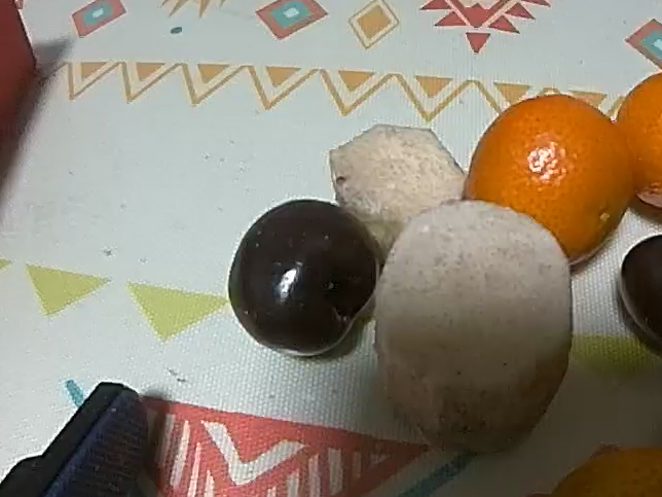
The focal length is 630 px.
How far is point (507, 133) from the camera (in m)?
0.114
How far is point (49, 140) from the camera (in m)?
0.157
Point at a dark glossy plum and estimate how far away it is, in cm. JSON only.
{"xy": [303, 276], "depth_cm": 10.8}
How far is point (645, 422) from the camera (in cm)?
11.3
